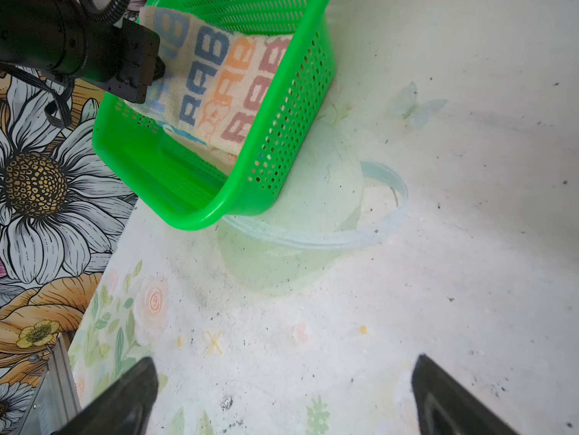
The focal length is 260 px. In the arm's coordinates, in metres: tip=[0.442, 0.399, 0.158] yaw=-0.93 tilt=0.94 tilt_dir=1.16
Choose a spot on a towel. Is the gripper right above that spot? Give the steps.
Towel: at (205, 99)
Spot straight below the gripper: (381, 338)
Gap right in the picture ~ -0.174 m
Gap up in the picture ~ 0.261 m
Picture right, in the arm's axes = (cos(yaw), sin(yaw)) = (cos(-0.93), sin(-0.93)) = (0.598, -0.802)
Picture up, in the arm's axes = (-sin(yaw), cos(yaw)) = (0.802, 0.598)
Move = gap right * picture right + gap up * picture up = -0.174 * (0.598, -0.802) + 0.261 * (0.802, 0.598) = (0.105, 0.296) m
New position = tip + move = (0.442, 0.399) + (0.105, 0.296) = (0.547, 0.695) m
Distance to move = sqrt(0.105**2 + 0.296**2) = 0.314 m
Lined up (within 0.02 m)? 0.314 >= 0.02, so no
